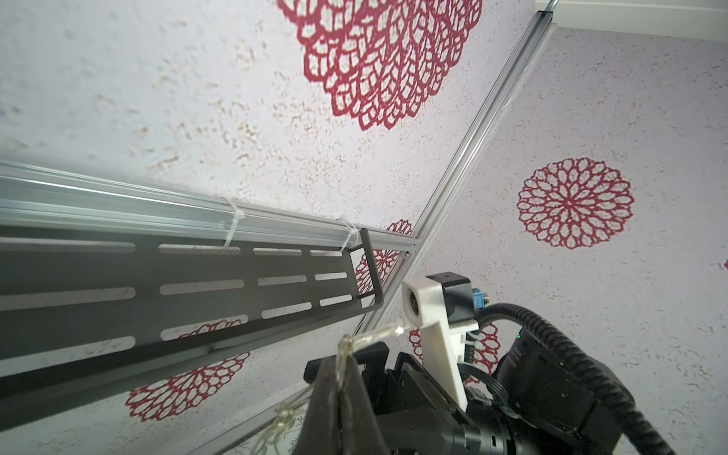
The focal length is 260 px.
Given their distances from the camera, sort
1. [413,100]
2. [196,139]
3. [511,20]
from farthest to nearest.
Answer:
[511,20] > [413,100] > [196,139]

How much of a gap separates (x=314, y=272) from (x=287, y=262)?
4.5 centimetres

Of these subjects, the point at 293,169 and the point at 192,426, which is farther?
the point at 192,426

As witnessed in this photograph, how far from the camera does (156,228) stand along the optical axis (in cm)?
19.5

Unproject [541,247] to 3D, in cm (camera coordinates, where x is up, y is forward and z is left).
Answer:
(-3.8, 55.9, -36.1)

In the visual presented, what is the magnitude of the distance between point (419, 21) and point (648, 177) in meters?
0.477

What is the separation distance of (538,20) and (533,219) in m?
0.382

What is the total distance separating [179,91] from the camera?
187 mm

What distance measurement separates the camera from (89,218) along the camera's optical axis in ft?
0.527

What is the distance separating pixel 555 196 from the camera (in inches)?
21.71

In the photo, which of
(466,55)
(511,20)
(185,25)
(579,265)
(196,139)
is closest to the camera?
(185,25)

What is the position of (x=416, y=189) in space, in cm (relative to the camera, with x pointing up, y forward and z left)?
(7.6, 55.5, -10.7)

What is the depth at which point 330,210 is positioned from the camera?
392mm

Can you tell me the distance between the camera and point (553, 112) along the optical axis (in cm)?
55.9

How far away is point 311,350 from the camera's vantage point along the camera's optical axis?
578 millimetres

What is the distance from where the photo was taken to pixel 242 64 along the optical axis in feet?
0.680

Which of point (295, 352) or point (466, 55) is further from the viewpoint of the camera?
point (295, 352)

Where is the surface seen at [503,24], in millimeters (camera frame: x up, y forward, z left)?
(341, 480, -248)

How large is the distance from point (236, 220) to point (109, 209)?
0.094 m

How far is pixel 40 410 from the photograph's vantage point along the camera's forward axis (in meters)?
0.122

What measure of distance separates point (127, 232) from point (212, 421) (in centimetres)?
42.4

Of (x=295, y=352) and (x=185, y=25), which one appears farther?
(x=295, y=352)

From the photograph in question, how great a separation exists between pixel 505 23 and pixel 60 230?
0.659 metres
